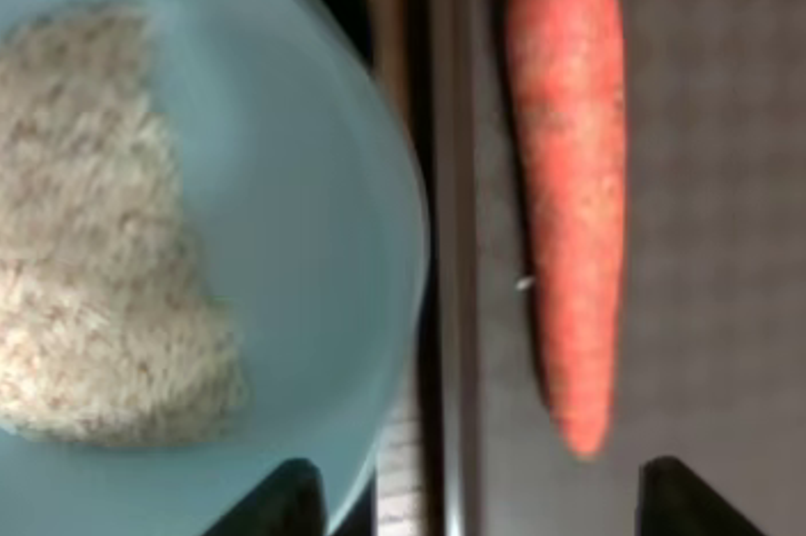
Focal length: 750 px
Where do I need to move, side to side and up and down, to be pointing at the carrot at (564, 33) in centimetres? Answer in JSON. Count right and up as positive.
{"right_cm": 2.0, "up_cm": 3.8}
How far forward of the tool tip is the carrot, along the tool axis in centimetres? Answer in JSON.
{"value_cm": 10.4}
